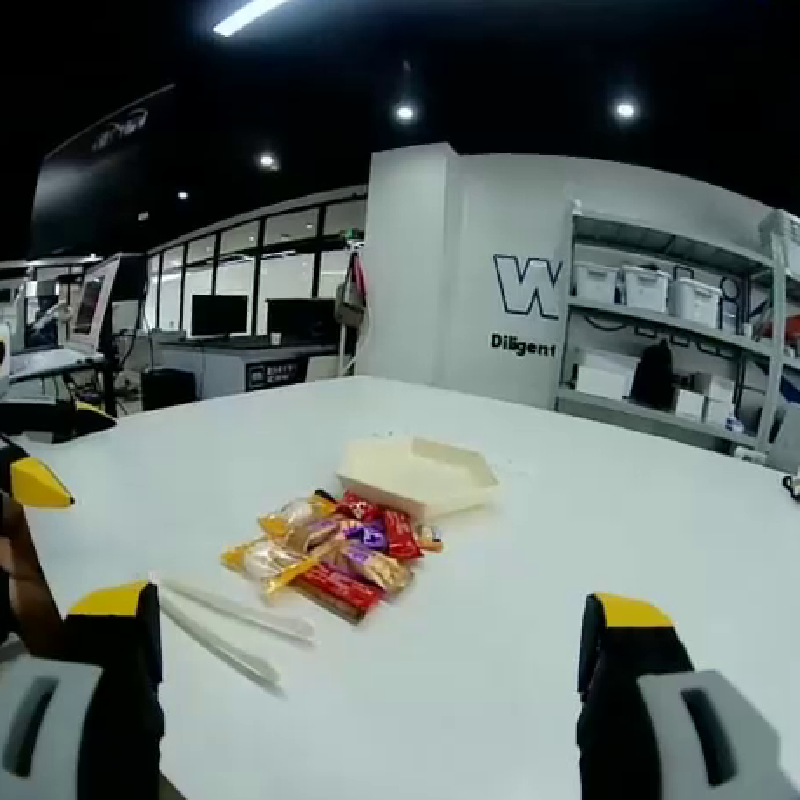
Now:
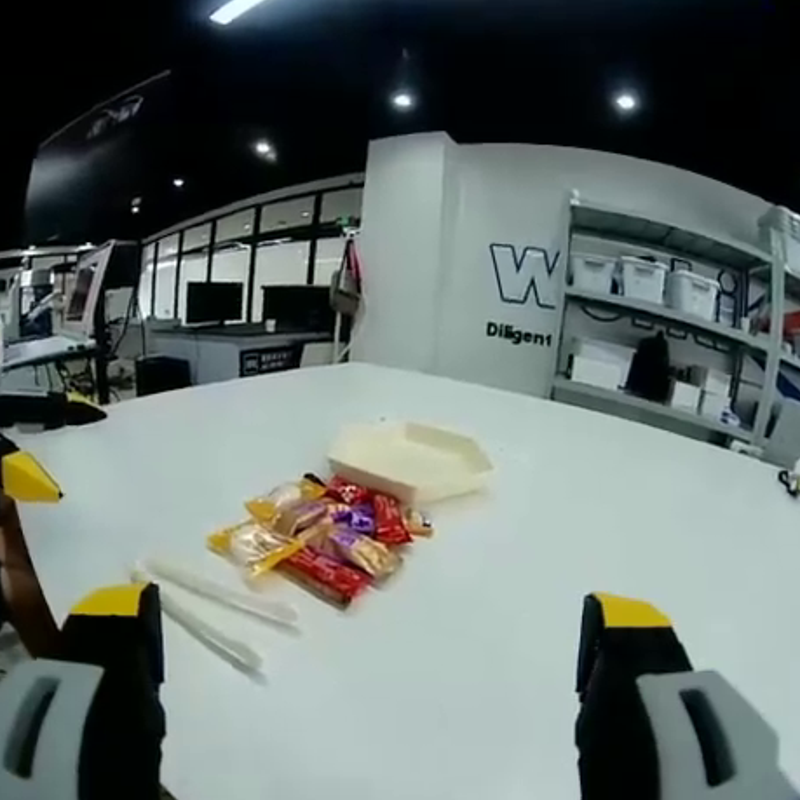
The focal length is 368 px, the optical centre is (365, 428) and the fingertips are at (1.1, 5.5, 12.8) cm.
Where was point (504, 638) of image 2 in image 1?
[511, 648]
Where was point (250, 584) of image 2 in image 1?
[265, 600]
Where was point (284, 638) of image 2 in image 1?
[299, 652]
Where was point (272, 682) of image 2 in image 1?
[288, 695]
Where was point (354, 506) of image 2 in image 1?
[366, 522]
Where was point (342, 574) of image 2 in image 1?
[356, 589]
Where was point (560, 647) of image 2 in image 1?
[564, 653]
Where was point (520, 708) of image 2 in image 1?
[526, 713]
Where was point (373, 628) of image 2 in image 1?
[385, 641]
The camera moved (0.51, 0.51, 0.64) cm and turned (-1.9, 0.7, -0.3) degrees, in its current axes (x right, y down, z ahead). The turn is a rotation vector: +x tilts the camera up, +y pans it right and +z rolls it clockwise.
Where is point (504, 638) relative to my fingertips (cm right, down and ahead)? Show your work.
Same point in image 1: (511, 648)
Lens distortion: too large to triangulate
Depth: about 20.9 cm
Right of the camera: about 9.5 cm
Down from the camera: about 14.4 cm
From the fingertips = (right, down, depth) - fingertips = (9.5, 14.4, 20.9) - (1.1, 5.5, 12.8) = (8.4, 8.9, 8.1) cm
Would the fingertips close on that exact spot? no
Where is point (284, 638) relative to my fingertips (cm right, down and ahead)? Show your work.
Same point in image 1: (299, 652)
Lens distortion: large, but it mostly cancels out here
Corrected for the turn = (299, 652) rotated by (1.9, -0.7, 0.3) degrees = (295, 636)
Shift in x = 295 - 284 = 11 px
Pixels from centre = 295 - 365 = -70 px
Depth = (focal length * move right - pixels from centre * move ahead) / shift = (368 * 0.51 - (-70) * 0.64) / 11 = (187.68 - (-44.8)) / 11 = 232.48 / 11 = 21.1 cm
Right of the camera: about -5.4 cm
Down from the camera: about 14.0 cm
From the fingertips = (right, down, depth) - fingertips = (-5.4, 14.0, 21.1) - (1.1, 5.5, 12.8) = (-6.5, 8.5, 8.3) cm
Would the fingertips close on that exact spot? no
